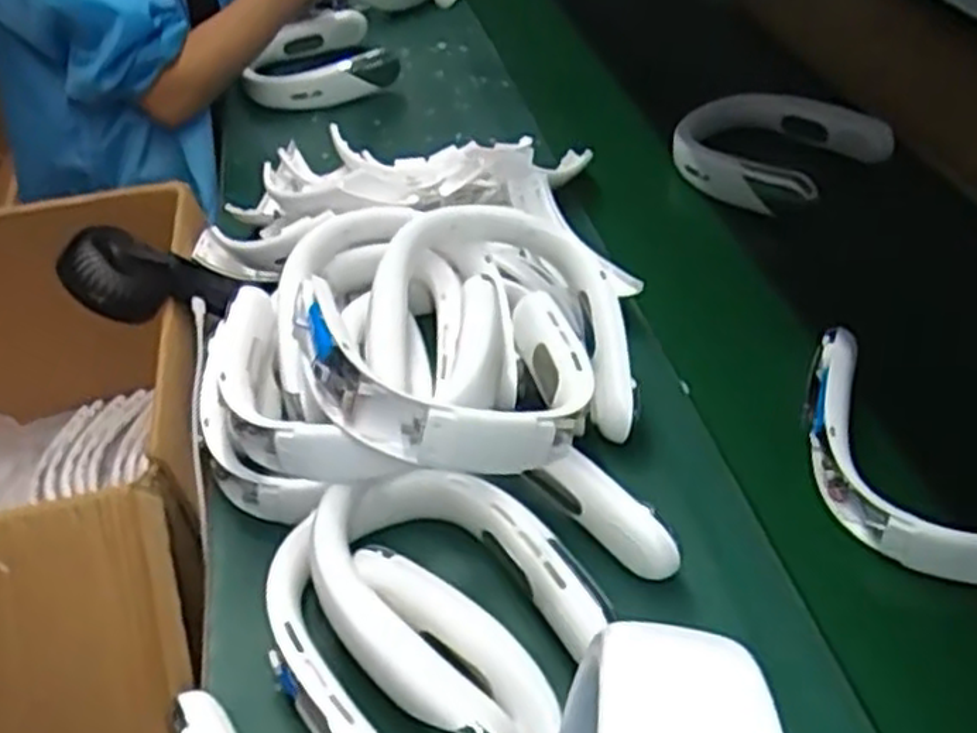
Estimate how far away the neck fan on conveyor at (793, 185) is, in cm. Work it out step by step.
Edges: (678, 123), (889, 158)
Physical size ≈ 23.8 cm
Size in pixels = sqrt((889 - 678)^2 + (158 - 123)^2) = 214 px
Focal length ≈ 910 px
Distance = focal length * physical size / size in pixels = 910 * 23.8 / 214 = 101.2 cm
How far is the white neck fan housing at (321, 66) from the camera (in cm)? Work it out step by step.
Edges: (251, 100), (386, 48)
Physical size ≈ 19.7 cm
Size in pixels = sqrt((386 - 251)^2 + (100 - 48)^2) = 145 px
Distance = focal length * physical size / size in pixels = 910 * 19.7 / 145 = 123.6 cm
